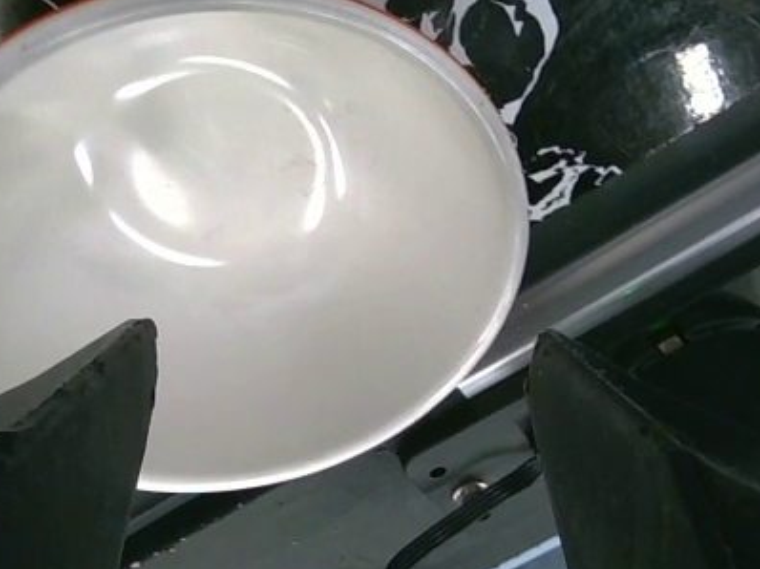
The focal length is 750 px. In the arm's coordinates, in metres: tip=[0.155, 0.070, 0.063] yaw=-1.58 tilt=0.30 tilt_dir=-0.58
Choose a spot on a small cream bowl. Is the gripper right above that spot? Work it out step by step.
Small cream bowl: at (205, 224)
Where the gripper would land: (309, 231)
Error right in the image ≈ -0.025 m
Error up in the image ≈ 0.004 m
Image right, in the arm's axes = (cos(yaw), sin(yaw)) = (cos(-1.58), sin(-1.58)) = (-0.009, -1.000)
Image up, in the arm's axes = (-sin(yaw), cos(yaw)) = (1.000, -0.009)
Move = error right × image right + error up × image up = -0.025 × (-0.009, -1.000) + 0.004 × (1.000, -0.009) = (0.004, 0.025) m
Goal = tip + move = (0.155, 0.070) + (0.004, 0.025) = (0.159, 0.095) m
Length of the move = √(0.004² + 0.025²) = 0.025 m
Lined up (within 0.02 m)? 0.025 ≥ 0.02, so no
